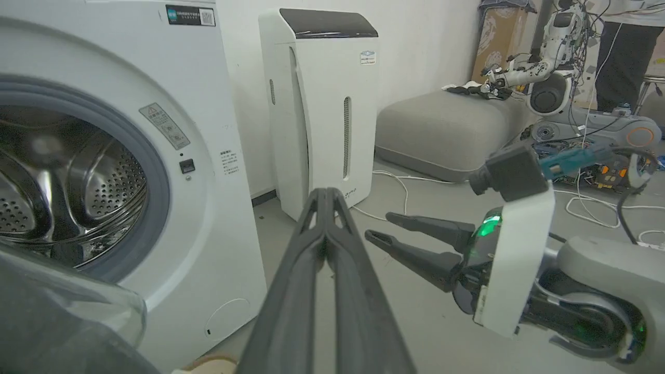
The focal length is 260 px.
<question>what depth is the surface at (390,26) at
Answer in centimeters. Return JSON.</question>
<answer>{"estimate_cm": 127.5}</answer>
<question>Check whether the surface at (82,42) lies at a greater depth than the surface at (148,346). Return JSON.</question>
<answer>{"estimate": false}</answer>
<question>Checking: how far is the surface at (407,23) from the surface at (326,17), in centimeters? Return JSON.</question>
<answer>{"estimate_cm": 84.3}</answer>
